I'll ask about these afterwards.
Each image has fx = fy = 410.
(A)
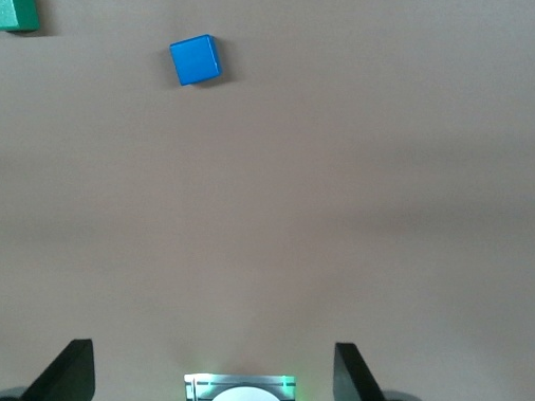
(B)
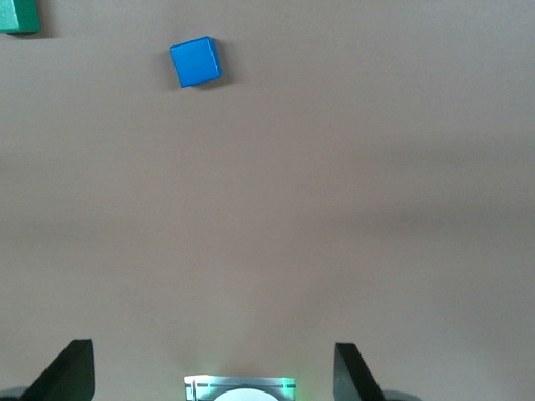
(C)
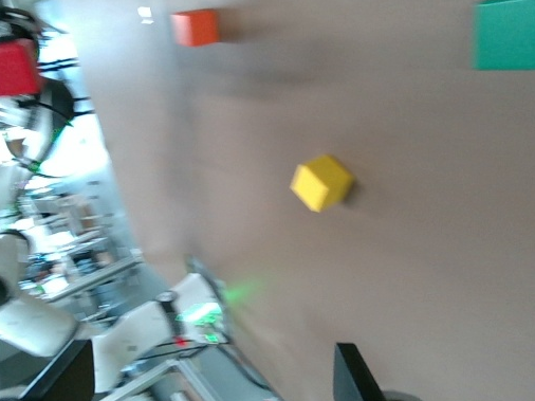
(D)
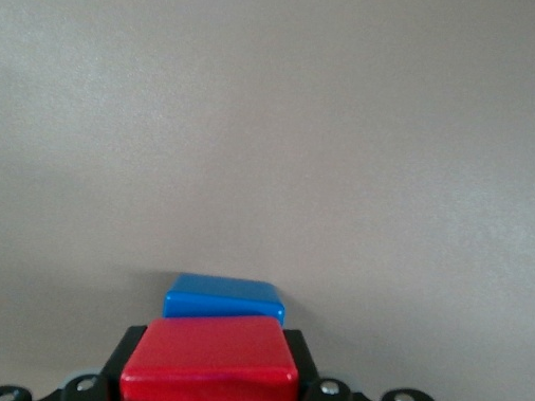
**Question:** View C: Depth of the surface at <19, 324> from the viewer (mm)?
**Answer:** About 756 mm from the camera.

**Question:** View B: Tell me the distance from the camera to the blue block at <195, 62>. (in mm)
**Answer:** The blue block at <195, 62> sits about 489 mm away.

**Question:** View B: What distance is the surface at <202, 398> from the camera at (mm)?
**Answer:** It's roughly 727 mm from the lens.

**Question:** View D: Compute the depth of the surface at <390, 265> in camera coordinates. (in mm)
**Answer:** Looks like 220 mm.

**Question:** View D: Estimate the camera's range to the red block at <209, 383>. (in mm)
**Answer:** The camera is 118 mm from the red block at <209, 383>.

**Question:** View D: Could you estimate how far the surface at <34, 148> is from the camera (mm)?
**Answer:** Approximately 201 mm.

